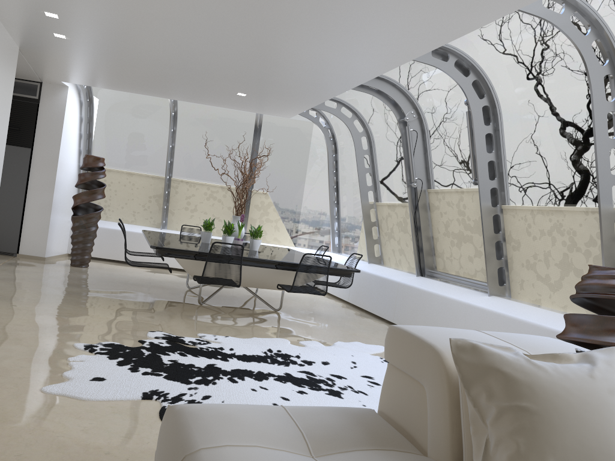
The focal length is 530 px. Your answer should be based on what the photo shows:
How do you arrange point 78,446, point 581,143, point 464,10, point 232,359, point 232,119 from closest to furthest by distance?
point 78,446 < point 464,10 < point 232,359 < point 581,143 < point 232,119

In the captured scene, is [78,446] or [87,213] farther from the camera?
[87,213]

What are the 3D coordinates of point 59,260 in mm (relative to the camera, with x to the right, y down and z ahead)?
(-4252, 510, 9141)

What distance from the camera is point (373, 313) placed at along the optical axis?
25.7ft

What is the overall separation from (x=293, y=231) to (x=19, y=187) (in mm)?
4875

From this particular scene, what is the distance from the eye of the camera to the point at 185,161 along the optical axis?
33.1ft

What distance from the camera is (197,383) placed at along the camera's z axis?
3.73m

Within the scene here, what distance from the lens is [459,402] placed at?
74.1 inches

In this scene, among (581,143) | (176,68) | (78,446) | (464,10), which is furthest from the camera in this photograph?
(176,68)

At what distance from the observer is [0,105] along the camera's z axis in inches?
244

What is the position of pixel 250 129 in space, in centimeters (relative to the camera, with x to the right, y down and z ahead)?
(-106, -188, 995)

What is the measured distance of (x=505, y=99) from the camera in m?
5.58

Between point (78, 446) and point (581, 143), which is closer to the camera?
point (78, 446)

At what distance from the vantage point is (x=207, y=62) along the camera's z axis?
6139 mm

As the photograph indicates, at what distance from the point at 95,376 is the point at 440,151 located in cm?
500

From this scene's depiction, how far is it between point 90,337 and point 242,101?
450cm

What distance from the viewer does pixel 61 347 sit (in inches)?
163

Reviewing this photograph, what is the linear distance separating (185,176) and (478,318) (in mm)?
6463

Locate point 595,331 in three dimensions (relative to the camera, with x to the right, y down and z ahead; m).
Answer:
(1.87, 0.65, 3.45)

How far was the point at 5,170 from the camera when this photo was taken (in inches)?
343

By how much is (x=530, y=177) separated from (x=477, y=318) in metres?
1.56

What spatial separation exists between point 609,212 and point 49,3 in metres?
5.28
